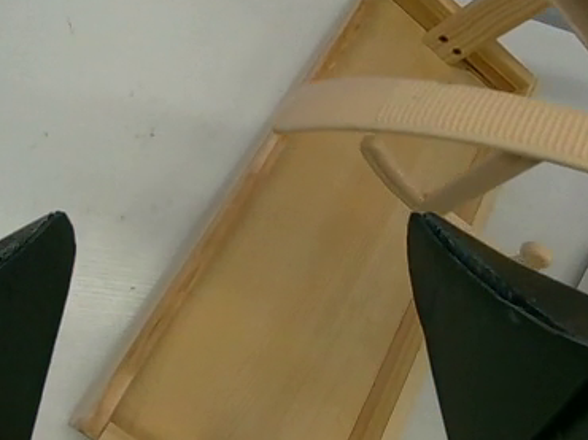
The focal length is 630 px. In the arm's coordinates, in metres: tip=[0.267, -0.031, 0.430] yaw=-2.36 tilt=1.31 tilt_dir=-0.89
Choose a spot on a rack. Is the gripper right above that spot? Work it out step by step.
Rack: pixel (235, 386)
Where the gripper would land: (79, 360)
Error right in the picture ≈ 0.133 m
Error up in the picture ≈ -0.016 m
Picture right, in the arm's axes = (cos(yaw), sin(yaw)) = (cos(-2.36), sin(-2.36)) = (-0.710, -0.704)
Picture up, in the arm's axes = (-sin(yaw), cos(yaw)) = (0.704, -0.710)
Move = error right * picture right + error up * picture up = 0.133 * (-0.710, -0.704) + (-0.016) * (0.704, -0.710) = (-0.106, -0.082) m
Goal = tip + move = (0.267, -0.031) + (-0.106, -0.082) = (0.161, -0.113) m
Distance to move = sqrt((-0.106)^2 + (-0.082)^2) = 0.134 m
Lined up (within 0.02 m)? 0.134 >= 0.02, so no
